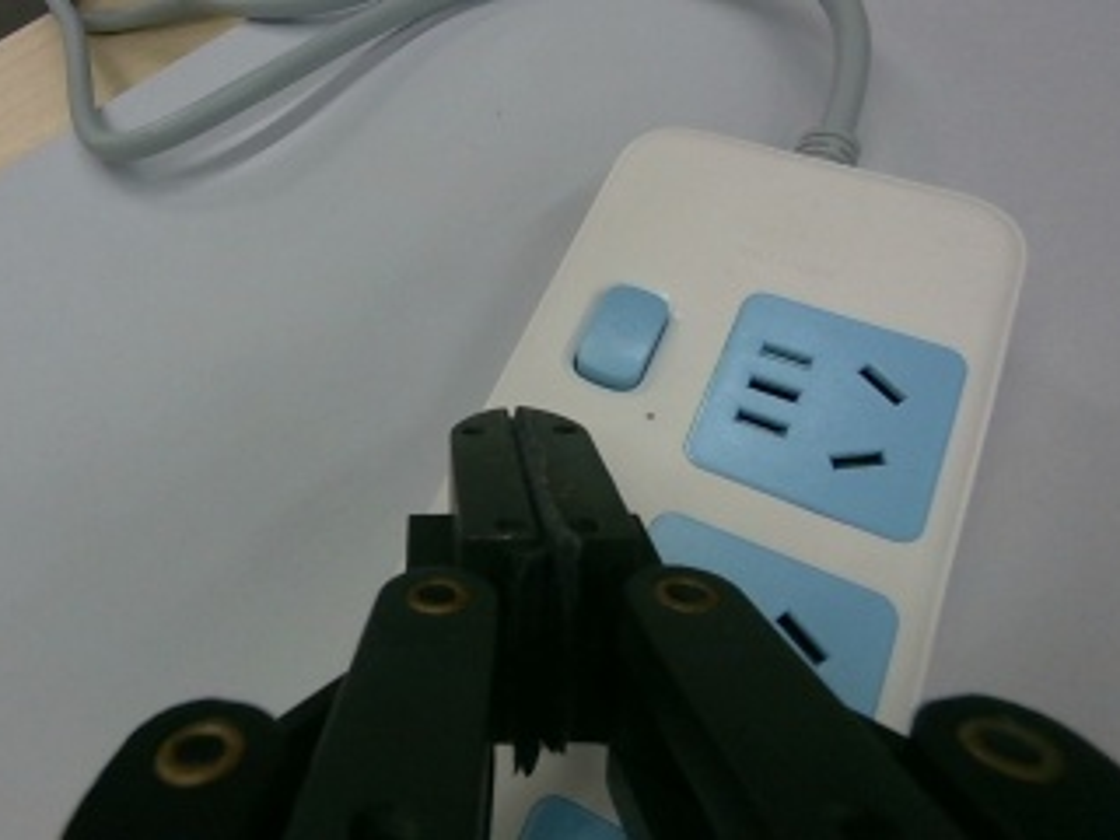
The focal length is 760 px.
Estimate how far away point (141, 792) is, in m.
0.053
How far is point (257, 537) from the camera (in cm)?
15.3
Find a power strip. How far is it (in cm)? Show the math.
Position in the image: (764, 341)
Edge pixels: (512, 359), (970, 472)
Size in pixels = sqrt((970 - 512)^2 + (472 - 359)^2) = 472 px
Actual size ≈ 7.1 cm
Distance = focal length * actual size / size in pixels = 760 * 7.1 / 472 = 11.4 cm
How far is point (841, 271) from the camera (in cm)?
12.8
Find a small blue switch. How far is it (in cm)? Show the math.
Position in the image: (624, 323)
Edge pixels: (589, 323), (653, 351)
Size in pixels = sqrt((653 - 589)^2 + (351 - 323)^2) = 70 px
Actual size ≈ 1.2 cm
Distance = focal length * actual size / size in pixels = 760 * 1.2 / 70 = 13.0 cm
